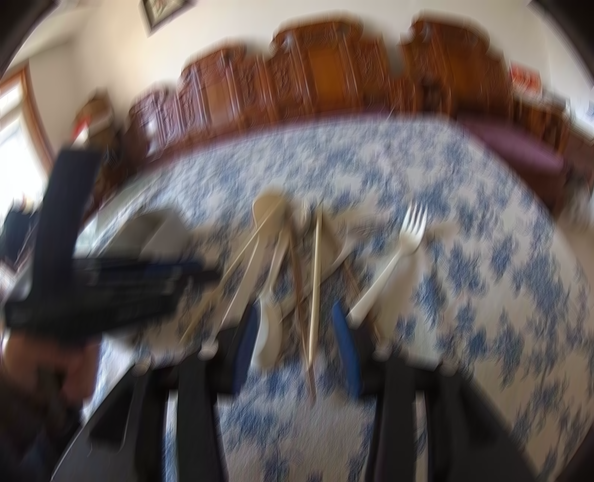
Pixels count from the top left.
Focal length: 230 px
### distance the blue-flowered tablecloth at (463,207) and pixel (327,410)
26.2 centimeters

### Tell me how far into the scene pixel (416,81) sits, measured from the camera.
49.8 centimeters

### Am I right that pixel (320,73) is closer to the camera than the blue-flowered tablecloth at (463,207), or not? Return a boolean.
false

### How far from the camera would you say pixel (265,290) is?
20.6 centimeters

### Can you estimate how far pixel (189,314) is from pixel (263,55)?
148.5 centimeters

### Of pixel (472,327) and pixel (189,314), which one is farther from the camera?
pixel (189,314)

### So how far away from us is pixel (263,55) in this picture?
100.6 centimeters

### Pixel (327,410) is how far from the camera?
12.2 centimeters

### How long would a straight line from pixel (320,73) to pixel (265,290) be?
128.4 centimeters

